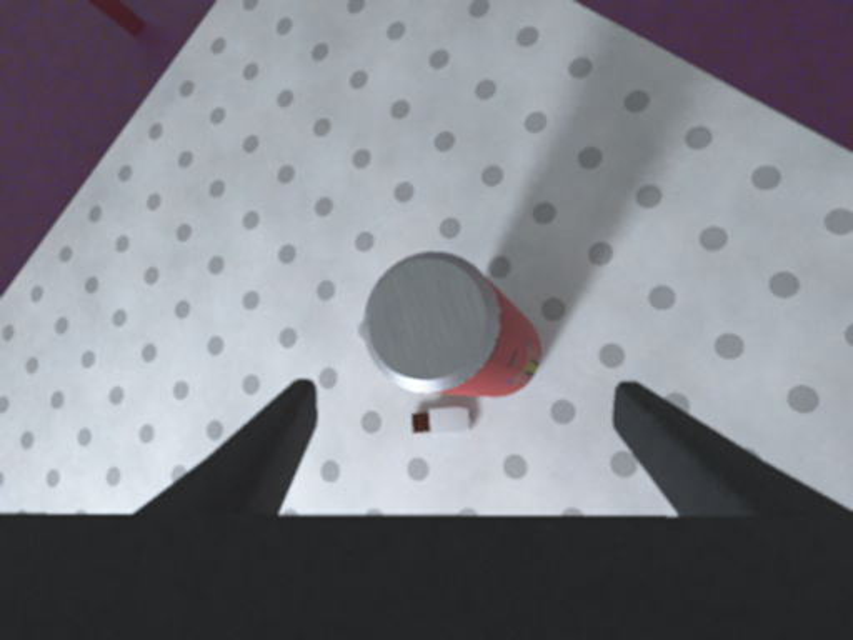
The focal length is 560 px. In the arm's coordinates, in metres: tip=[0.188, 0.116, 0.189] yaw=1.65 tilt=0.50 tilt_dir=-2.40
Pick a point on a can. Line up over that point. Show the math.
Can: at (448, 329)
Where the gripper would land: (552, 404)
Offset right in the picture ≈ -0.022 m
Offset up in the picture ≈ 0.026 m
Picture right, in the arm's axes = (cos(yaw), sin(yaw)) = (cos(1.65), sin(1.65)) = (-0.079, 0.997)
Picture up, in the arm's axes = (-sin(yaw), cos(yaw)) = (-0.997, -0.079)
Move = offset right * picture right + offset up * picture up = -0.022 * (-0.079, 0.997) + 0.026 * (-0.997, -0.079) = (-0.024, -0.024) m
Target = tip + move = (0.188, 0.116) + (-0.024, -0.024) = (0.164, 0.092) m
Length of the move = sqrt((-0.024)^2 + (-0.024)^2) = 0.034 m
Lined up before the move (within 0.02 m)? 0.034 >= 0.02, so no
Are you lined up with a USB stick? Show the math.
USB stick: at (442, 420)
Where the gripper would land: (552, 404)
Offset right in the picture ≈ -0.062 m
Offset up in the picture ≈ -0.010 m
Picture right, in the arm's axes = (cos(yaw), sin(yaw)) = (cos(1.65), sin(1.65)) = (-0.079, 0.997)
Picture up, in the arm's axes = (-sin(yaw), cos(yaw)) = (-0.997, -0.079)
Move = offset right * picture right + offset up * picture up = -0.062 * (-0.079, 0.997) + (-0.010) * (-0.997, -0.079) = (0.015, -0.061) m
Target = tip + move = (0.188, 0.116) + (0.015, -0.061) = (0.203, 0.055) m
Length of the move = sqrt(0.015^2 + (-0.061)^2) = 0.063 m
Lined up (within 0.02 m)? 0.063 >= 0.02, so no
